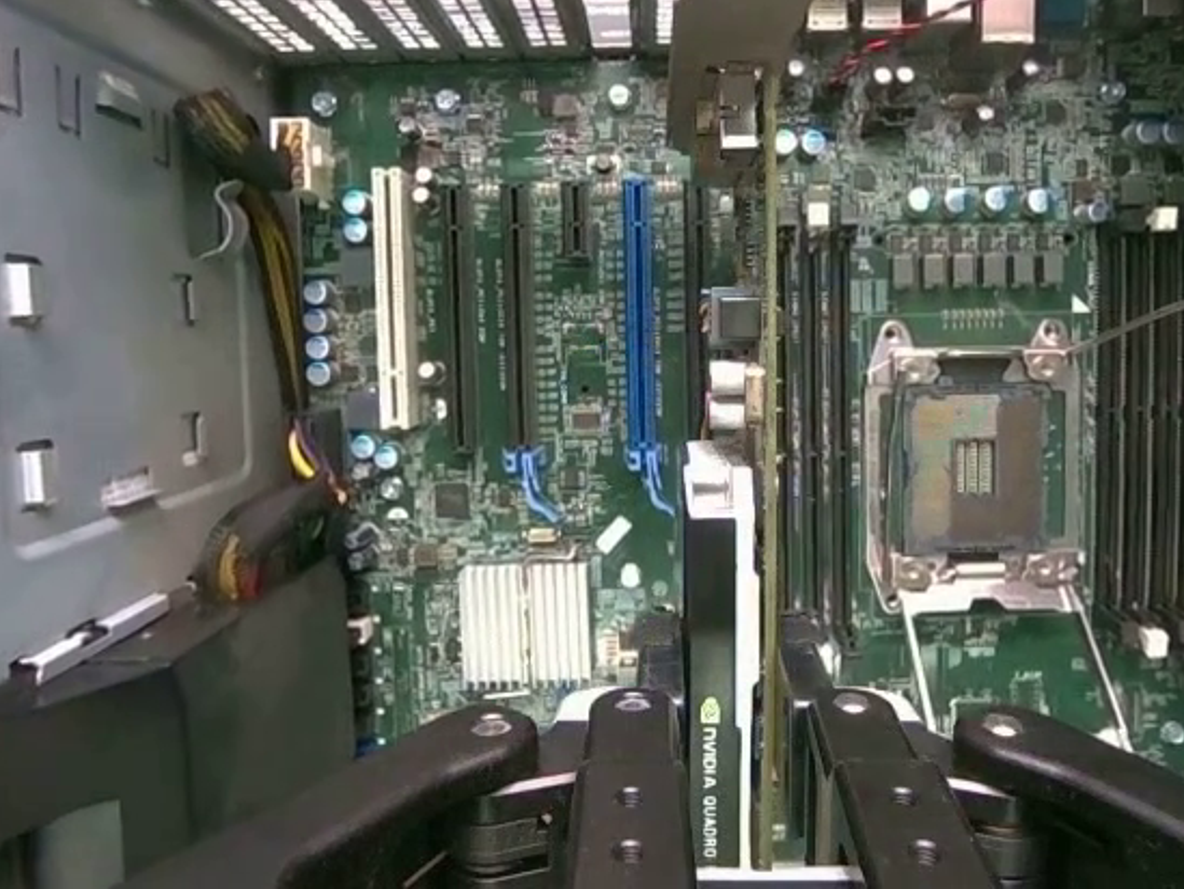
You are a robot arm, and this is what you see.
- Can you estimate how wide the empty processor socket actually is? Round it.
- The empty processor socket: about 8 cm.
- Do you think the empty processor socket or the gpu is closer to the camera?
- The gpu is nearer the lens.
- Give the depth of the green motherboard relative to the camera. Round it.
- Approximately 30 cm.
